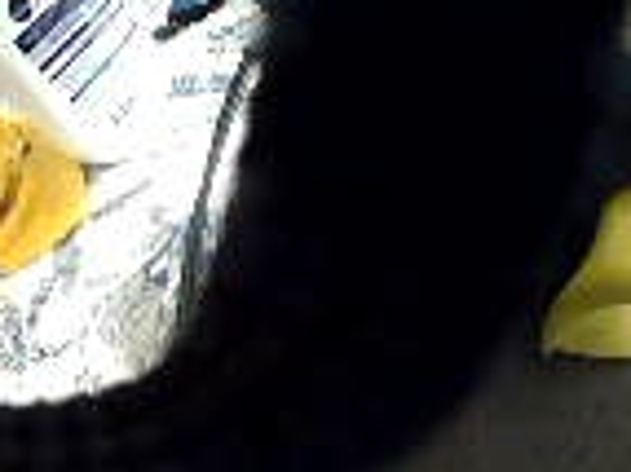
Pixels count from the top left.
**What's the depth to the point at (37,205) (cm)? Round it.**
Roughly 19 centimetres.

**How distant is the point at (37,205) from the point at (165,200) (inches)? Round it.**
Close to 4 inches.

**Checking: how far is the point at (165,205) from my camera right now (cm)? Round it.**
17 centimetres.

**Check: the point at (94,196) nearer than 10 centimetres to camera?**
no

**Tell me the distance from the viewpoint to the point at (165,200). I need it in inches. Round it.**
The depth is 7 inches.

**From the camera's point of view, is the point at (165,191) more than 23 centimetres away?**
no

